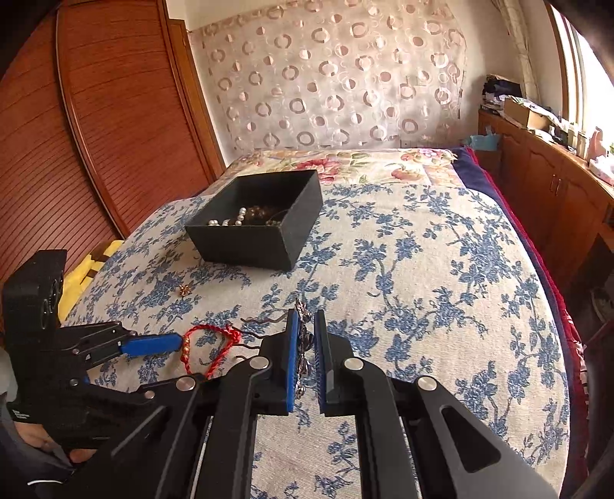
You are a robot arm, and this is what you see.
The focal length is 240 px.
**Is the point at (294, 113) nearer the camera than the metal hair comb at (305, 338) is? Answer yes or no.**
No.

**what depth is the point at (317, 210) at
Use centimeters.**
Around 30.0cm.

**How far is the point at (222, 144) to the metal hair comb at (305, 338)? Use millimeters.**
Around 2510mm.

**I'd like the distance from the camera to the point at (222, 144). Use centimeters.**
Around 213.6cm.

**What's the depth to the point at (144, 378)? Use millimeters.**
Around 170mm.

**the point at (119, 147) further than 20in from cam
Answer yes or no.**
Yes.

